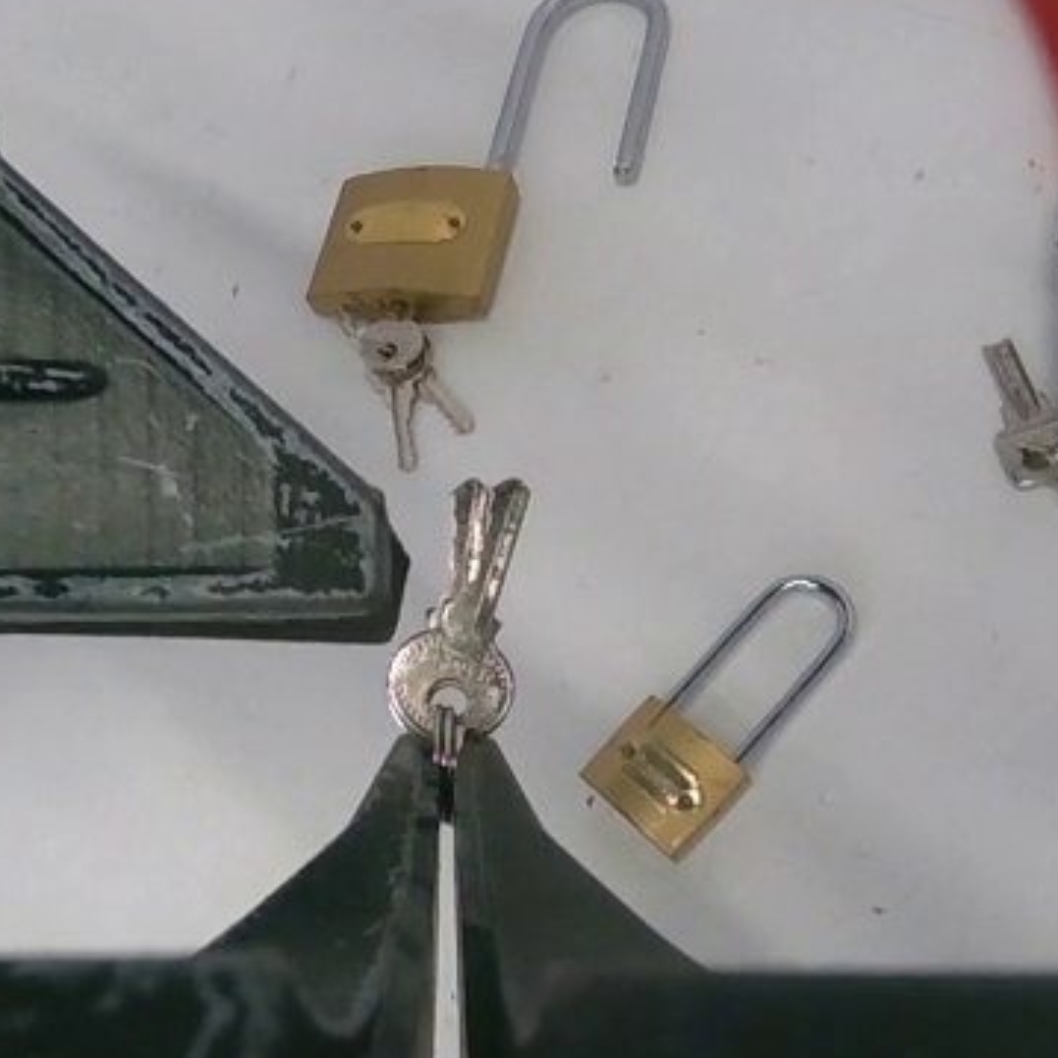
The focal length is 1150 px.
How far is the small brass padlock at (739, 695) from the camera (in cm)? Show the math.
Real size ≈ 7.4 cm
Opposite edges: (629, 818), (838, 586)
Size in the image = sqrt((838 - 629)^2 + (818 - 586)^2) = 312 px
Depth = focal length * real size / size in the image = 1150 * 7.4 / 312 = 27.3 cm
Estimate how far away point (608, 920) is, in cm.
8.8
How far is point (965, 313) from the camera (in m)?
0.285
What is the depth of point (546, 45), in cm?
36.5
